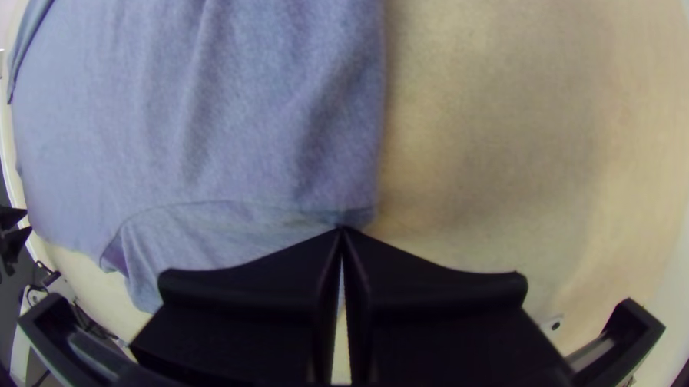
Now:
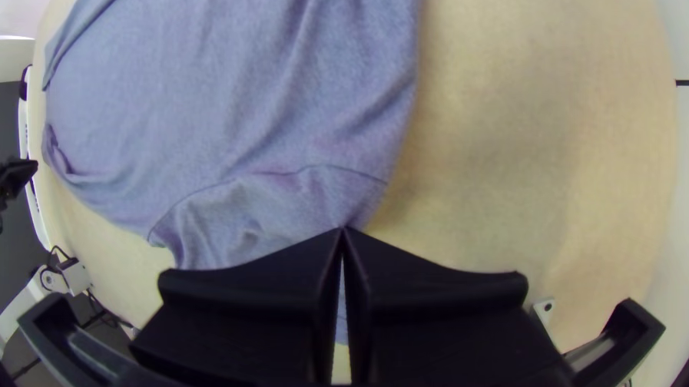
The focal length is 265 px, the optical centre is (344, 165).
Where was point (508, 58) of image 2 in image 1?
[522, 13]
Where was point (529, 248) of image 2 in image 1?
[541, 271]
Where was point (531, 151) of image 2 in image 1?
[554, 149]
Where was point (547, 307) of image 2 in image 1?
[555, 325]
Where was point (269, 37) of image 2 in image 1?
[179, 10]
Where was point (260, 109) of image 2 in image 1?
[172, 108]
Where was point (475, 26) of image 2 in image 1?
out of view
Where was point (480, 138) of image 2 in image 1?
[484, 132]
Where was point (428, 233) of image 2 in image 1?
hidden
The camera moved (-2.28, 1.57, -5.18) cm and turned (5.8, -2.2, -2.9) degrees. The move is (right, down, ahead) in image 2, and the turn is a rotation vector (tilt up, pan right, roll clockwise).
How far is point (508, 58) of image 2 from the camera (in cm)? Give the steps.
Match in image 1: (522, 13)
Lens distortion: too large to triangulate
Depth by eye ≈ 13.1 cm
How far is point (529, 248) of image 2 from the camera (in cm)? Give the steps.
Match in image 1: (541, 271)
Lens distortion: too large to triangulate
Depth by eye ≈ 15.0 cm
